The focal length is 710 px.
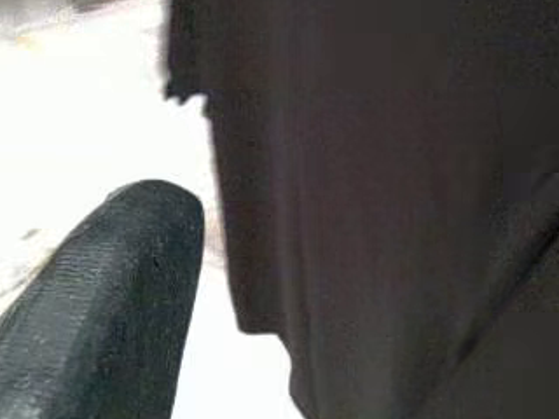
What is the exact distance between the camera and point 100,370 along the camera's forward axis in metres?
0.06

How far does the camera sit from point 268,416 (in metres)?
0.95

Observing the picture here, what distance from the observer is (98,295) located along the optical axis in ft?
0.23

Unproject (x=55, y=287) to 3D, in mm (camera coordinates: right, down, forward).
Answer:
(-21, 7, 71)

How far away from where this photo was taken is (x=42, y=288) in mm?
71

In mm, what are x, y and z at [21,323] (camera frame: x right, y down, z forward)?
(-23, 10, 66)

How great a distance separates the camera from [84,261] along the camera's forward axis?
0.07m

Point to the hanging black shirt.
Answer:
(371,103)

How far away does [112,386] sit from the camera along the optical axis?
0.07 meters

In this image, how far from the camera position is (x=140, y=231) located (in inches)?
3.27

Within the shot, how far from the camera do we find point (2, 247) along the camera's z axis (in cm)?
112.7
